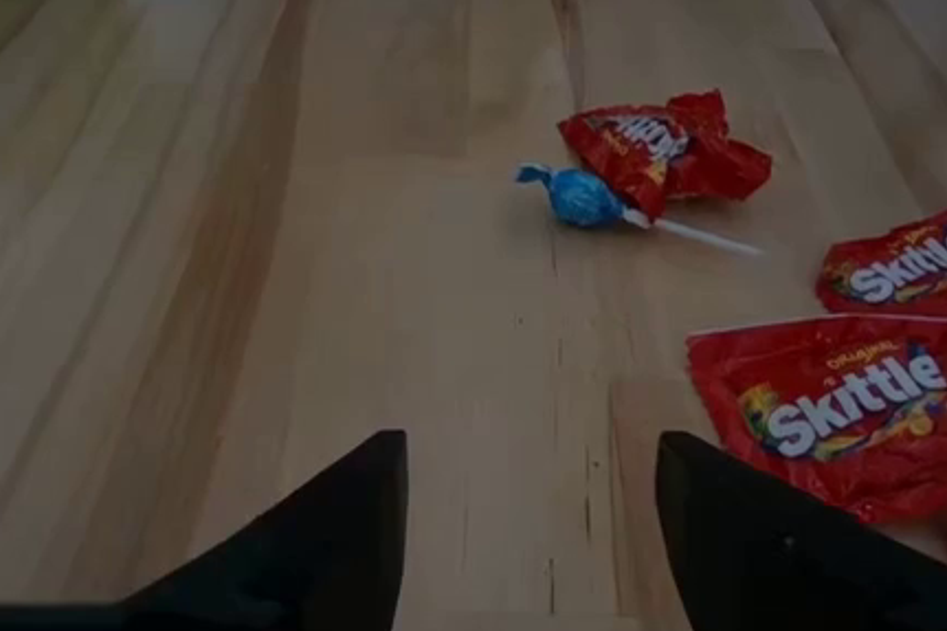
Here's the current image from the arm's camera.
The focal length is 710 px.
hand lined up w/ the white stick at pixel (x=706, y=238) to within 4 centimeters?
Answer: Nope
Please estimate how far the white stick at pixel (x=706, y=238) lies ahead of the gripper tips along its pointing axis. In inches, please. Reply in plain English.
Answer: The approach-axis offset between the TCP and the white stick at pixel (x=706, y=238) is 6.3 inches.
